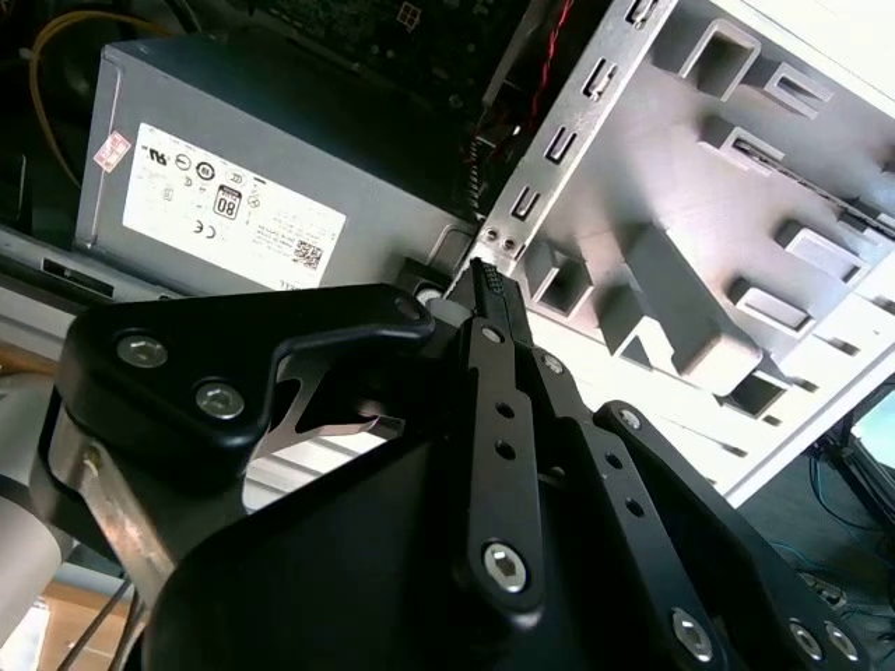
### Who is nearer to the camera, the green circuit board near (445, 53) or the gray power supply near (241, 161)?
the gray power supply

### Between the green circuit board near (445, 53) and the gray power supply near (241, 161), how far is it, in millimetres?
~157 mm

